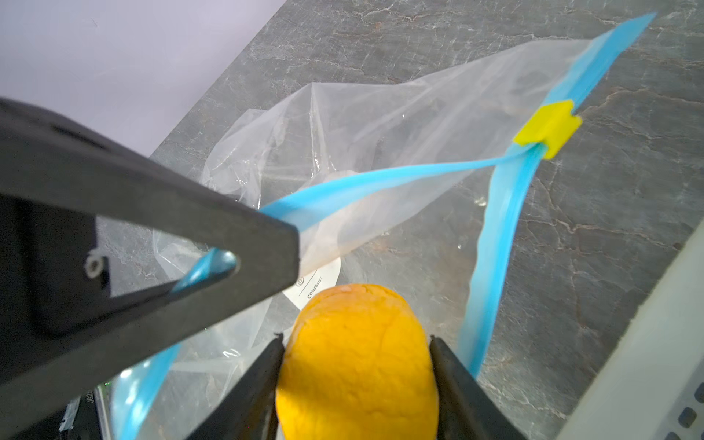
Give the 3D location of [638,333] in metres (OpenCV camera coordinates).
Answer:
(0.182, 0.074, 0.159)

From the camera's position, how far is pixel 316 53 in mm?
363

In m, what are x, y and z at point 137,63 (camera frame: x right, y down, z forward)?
(-0.364, -0.230, 0.409)

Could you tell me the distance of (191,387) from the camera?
0.256 meters

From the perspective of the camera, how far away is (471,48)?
10.76 inches

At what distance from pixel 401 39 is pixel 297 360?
35.1 cm

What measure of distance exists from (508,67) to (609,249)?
18.1 centimetres

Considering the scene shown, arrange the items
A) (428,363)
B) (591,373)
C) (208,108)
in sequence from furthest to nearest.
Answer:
(208,108)
(591,373)
(428,363)

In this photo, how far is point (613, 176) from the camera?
0.191m

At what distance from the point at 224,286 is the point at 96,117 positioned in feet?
1.826

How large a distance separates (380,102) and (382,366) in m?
0.273

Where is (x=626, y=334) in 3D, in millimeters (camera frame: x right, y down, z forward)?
(176, 75, 161)

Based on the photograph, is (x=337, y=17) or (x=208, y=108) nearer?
(x=337, y=17)

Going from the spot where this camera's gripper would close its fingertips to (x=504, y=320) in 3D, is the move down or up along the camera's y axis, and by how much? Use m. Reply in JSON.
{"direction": "down", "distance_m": 0.026}

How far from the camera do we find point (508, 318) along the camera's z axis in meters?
0.185

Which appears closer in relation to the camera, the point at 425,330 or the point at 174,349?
the point at 174,349

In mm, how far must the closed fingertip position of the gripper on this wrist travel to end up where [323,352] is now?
21

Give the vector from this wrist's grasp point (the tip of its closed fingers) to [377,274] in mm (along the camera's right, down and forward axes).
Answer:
(21, 4, 135)

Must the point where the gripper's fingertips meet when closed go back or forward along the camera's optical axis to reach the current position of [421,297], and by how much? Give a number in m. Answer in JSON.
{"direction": "forward", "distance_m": 0.116}

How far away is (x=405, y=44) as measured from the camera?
0.309 m

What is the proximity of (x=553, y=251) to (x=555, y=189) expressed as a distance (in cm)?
4.9

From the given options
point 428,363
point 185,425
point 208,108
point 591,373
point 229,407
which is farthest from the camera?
point 208,108

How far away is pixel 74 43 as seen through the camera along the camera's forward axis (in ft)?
1.171

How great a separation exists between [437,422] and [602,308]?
16.7 cm

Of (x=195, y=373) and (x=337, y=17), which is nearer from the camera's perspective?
(x=195, y=373)

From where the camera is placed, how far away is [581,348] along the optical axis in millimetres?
166

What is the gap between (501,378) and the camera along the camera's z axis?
0.575ft
